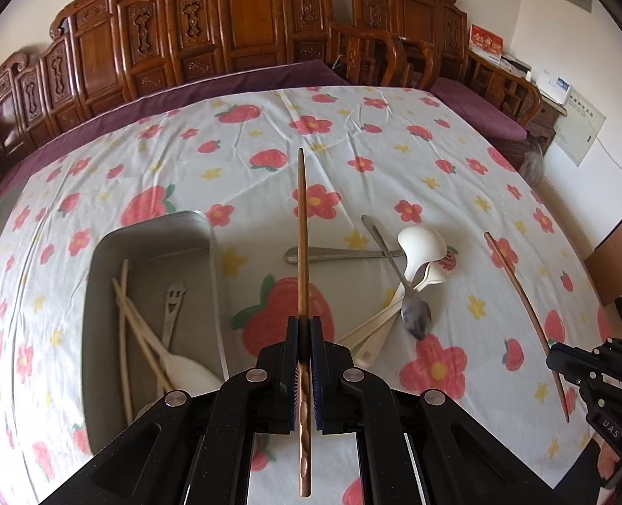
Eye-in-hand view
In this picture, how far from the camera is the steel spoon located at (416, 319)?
It's roughly 20.8 cm from the lens.
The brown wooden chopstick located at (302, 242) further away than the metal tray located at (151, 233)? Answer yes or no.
no
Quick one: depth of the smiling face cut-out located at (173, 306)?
The camera is 21.1 cm from the smiling face cut-out located at (173, 306).
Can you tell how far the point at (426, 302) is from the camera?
Close to 21.8 cm.
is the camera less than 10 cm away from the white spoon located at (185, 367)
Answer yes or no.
no
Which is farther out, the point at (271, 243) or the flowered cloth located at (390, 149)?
The flowered cloth located at (390, 149).
